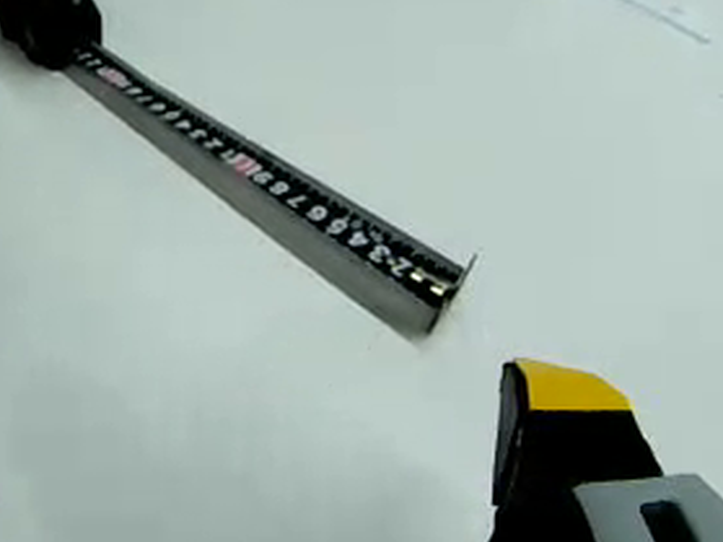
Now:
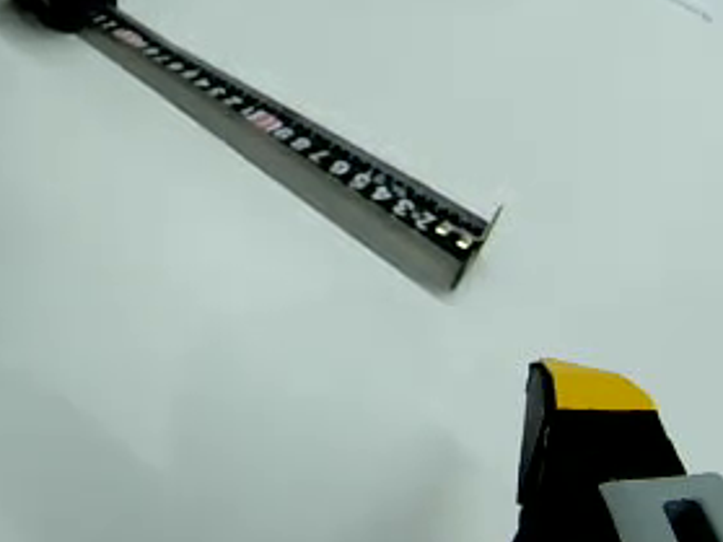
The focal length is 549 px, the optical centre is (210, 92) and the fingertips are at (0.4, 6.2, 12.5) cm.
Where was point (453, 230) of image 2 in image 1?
[428, 277]
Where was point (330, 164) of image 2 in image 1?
[307, 209]
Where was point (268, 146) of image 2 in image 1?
[247, 190]
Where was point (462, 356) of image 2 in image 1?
[437, 399]
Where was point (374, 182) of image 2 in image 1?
[351, 228]
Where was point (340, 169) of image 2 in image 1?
[318, 215]
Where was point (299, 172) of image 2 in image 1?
[277, 217]
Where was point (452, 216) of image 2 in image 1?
[427, 262]
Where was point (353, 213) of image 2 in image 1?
[330, 259]
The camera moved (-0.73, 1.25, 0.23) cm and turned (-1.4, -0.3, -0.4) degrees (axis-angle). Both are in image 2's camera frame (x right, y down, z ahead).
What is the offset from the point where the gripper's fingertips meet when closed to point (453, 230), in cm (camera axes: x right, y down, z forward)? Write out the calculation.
Match in image 1: (428, 277)
Lens distortion: too large to triangulate
Depth by eye ≈ 17.1 cm
Right of the camera ≈ 8.3 cm
Down from the camera ≈ 4.7 cm
Offset = (right, down, depth) - fingertips = (8.3, 4.7, 17.1) - (0.4, 6.2, 12.5) = (7.9, -1.5, 4.6) cm
Between the fingers? no
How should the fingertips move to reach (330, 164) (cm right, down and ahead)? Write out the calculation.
Match in image 1: (307, 209)
Lens distortion: small
Without the rotation = (307, 209) rotated by (1.4, 0.3, 0.4) degrees = (309, 196)
Disparity in y = 196 - 164 = 32 px
Pixels from centre = 196 - 92 = 104 px
Depth = (focal length · move down - pixels from centre · move ahead) / disparity = (549 · 1.25 - 104 · 0.23) / 32 = (686.25 - 23.92) / 32 = 662.33 / 32 = 20.7 cm
Right of the camera = (x - centre x) · depth / focal length = (330 - 210) · 20.7 / 549 = 4.5 cm
Down from the camera = (y - centre y) · depth / focal length = (164 - 92) · 20.7 / 549 = 2.7 cm
Offset = (right, down, depth) - fingertips = (4.5, 2.7, 20.7) - (0.4, 6.2, 12.5) = (4.1, -3.5, 8.2) cm
Between the fingers? no
